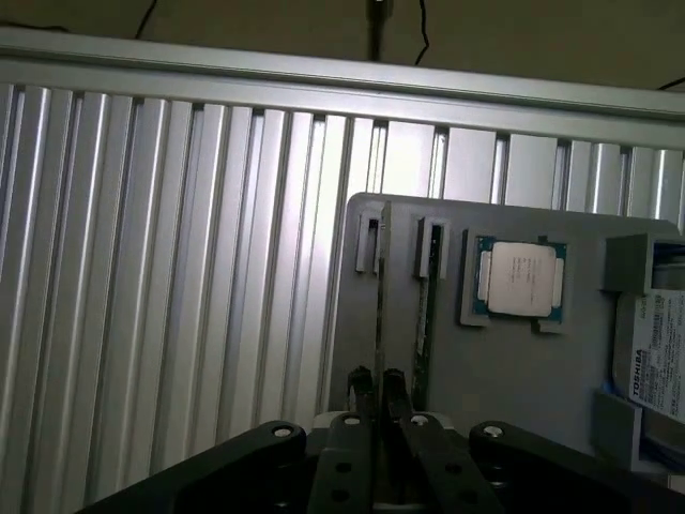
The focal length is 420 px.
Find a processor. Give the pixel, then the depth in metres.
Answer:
(521,278), 0.245 metres

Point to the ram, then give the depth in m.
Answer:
[425,322], 0.242 m

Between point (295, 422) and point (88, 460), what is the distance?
5.26 inches

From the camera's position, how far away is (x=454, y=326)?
0.26 meters

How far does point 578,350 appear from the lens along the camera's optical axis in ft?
0.84

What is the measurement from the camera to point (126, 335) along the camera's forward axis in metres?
0.27

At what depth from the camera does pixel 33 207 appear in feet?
0.90

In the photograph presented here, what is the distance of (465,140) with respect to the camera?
270 mm

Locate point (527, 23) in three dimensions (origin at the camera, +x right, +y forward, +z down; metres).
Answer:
(0.465, 1.044, -0.598)

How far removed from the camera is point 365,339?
0.851 feet

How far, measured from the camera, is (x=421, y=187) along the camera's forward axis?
10.57 inches

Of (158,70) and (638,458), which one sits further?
(158,70)

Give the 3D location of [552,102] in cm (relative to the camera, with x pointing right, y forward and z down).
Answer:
(13.7, 27.1, -10.3)

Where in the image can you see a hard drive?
(658, 359)

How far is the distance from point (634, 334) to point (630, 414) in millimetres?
43

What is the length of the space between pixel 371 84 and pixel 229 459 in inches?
9.69

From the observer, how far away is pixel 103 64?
10.96 inches

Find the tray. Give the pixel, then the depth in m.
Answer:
[503,375], 0.256 m

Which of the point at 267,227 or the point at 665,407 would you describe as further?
the point at 267,227

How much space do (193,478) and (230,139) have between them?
0.761ft

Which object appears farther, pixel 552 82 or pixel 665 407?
pixel 552 82
